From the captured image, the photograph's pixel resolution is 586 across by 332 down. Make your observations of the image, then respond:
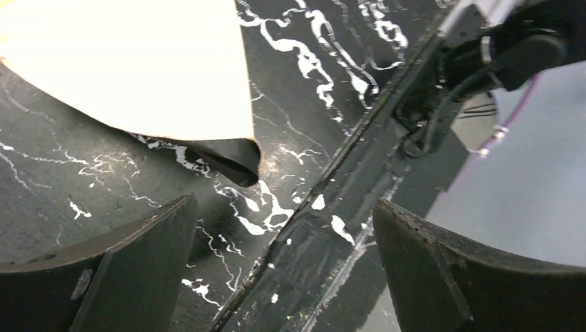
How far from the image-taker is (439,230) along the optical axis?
100 millimetres

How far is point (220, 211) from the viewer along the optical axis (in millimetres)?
248

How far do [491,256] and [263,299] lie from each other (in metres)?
0.217

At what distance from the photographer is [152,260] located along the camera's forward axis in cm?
10.2

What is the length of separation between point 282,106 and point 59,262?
22.4cm

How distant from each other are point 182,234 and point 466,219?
34.3 centimetres

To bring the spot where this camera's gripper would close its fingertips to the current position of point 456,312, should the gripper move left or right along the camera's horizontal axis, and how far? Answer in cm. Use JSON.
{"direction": "right", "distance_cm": 4.6}

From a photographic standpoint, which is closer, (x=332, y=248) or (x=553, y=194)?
(x=332, y=248)

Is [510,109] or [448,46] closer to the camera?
[448,46]

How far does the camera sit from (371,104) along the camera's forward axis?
1.019 feet

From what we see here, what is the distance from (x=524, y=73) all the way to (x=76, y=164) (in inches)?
14.68

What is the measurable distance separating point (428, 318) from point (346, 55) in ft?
0.870

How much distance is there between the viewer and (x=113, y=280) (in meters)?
0.080

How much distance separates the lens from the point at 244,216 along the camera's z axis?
0.255 m

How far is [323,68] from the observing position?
29.1cm

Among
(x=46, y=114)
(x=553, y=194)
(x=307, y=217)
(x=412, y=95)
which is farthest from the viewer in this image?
(x=553, y=194)

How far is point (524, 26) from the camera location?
241 millimetres

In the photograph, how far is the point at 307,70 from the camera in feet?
0.934

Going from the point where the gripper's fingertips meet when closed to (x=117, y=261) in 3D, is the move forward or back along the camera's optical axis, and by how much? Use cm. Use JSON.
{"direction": "back", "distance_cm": 6.8}

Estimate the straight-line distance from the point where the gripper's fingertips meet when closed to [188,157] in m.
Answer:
0.122

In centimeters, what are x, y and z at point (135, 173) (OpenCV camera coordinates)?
(-11.5, 0.4, 22.5)

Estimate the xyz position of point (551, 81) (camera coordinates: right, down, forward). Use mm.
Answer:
(388, -129, 433)

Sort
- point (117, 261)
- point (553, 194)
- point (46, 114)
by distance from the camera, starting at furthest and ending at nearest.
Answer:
point (553, 194) → point (46, 114) → point (117, 261)

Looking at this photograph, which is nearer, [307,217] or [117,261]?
[117,261]

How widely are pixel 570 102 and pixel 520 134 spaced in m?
0.135

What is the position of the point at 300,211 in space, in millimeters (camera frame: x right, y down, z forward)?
(12, 39, 276)

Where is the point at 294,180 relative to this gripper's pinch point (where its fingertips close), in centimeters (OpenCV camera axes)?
(0.9, -0.8, 12.5)
